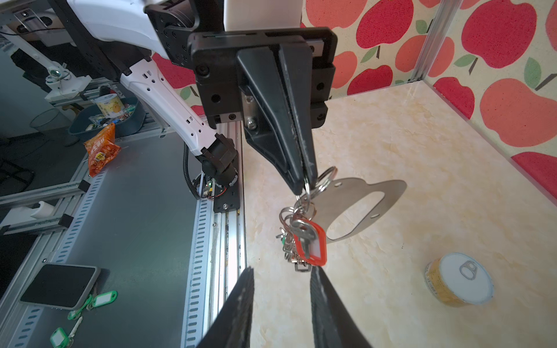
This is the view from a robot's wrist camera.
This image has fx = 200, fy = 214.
Advance the TCP 10 inches along its approach direction: would it remain short of the pull-tab lid @ (467, 278)? Answer yes or no.

No.

how far sideways is the pull-tab lid @ (467, 278) from the tool tip
Answer in inches.

right by 12.4

Using the camera on the wrist, should the hand be nudged up or down to point right at the pull-tab lid @ (467, 278)?

down

